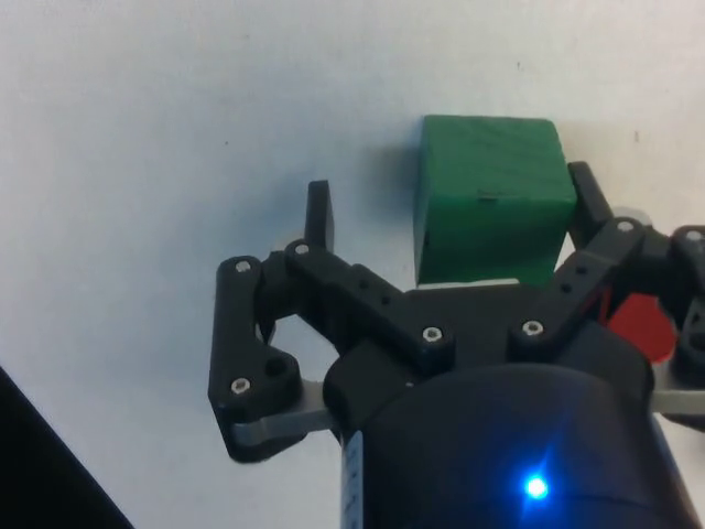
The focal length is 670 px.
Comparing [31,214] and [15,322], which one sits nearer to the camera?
[31,214]

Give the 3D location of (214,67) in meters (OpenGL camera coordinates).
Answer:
(-0.051, 0.076, -0.244)

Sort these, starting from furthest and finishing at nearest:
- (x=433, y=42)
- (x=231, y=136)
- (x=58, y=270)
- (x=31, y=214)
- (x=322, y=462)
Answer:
(x=322, y=462)
(x=58, y=270)
(x=31, y=214)
(x=231, y=136)
(x=433, y=42)

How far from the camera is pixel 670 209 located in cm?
28.4

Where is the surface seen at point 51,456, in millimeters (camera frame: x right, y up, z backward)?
(-204, -121, -455)

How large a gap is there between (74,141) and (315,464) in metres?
0.26

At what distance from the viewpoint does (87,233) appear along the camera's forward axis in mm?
304

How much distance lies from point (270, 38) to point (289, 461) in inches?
11.46

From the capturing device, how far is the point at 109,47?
24.0cm

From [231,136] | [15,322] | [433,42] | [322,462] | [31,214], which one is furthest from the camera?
[322,462]

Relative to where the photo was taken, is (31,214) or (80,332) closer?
(31,214)

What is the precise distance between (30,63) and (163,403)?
217 millimetres

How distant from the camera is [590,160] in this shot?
26.7 cm

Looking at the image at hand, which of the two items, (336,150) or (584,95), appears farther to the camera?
(336,150)

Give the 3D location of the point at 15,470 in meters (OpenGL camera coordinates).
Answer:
(-0.238, -0.136, -0.475)

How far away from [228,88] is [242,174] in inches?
1.54

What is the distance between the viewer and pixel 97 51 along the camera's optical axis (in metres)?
0.24

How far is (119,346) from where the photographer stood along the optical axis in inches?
14.24

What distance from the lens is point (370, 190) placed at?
0.28m

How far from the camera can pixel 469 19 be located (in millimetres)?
228

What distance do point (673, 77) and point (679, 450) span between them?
10.40 inches

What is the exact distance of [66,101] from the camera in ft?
0.84

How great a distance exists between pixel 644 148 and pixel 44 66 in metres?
0.23
